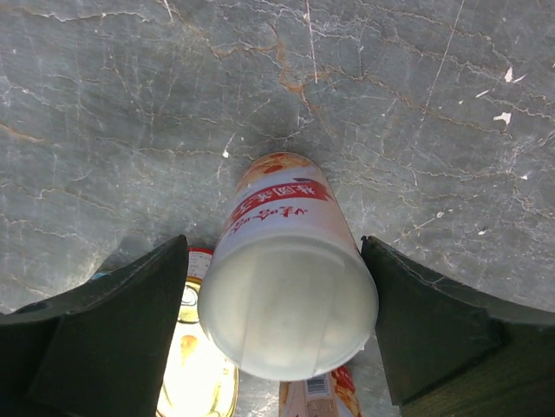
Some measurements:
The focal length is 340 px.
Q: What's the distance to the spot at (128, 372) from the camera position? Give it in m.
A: 0.093 meters
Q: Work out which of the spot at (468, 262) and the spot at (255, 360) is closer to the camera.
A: the spot at (255, 360)
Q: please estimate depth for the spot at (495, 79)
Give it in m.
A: 0.204 meters
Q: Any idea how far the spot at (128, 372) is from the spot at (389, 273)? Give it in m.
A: 0.086 meters
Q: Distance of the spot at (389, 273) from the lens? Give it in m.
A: 0.115 meters
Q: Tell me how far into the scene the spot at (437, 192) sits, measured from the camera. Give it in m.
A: 0.232 meters
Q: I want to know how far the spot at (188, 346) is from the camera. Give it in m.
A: 0.233 meters
